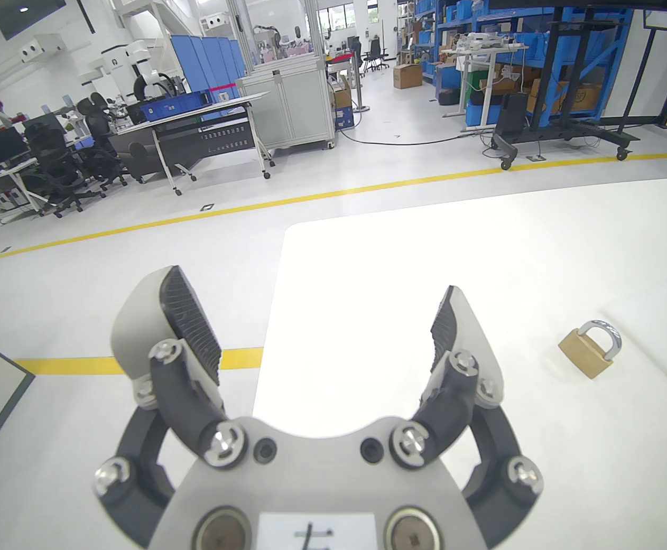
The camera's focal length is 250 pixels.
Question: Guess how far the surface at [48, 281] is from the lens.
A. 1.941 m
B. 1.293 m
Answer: A. 1.941 m

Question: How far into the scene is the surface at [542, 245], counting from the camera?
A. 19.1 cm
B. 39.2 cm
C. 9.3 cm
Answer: B. 39.2 cm

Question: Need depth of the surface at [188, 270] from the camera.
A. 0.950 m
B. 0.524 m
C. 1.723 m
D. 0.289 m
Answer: C. 1.723 m

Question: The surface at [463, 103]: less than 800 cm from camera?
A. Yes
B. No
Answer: A. Yes

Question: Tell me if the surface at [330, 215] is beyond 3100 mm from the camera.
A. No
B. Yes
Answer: A. No

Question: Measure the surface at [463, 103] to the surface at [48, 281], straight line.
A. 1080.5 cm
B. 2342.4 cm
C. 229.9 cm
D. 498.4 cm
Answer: D. 498.4 cm

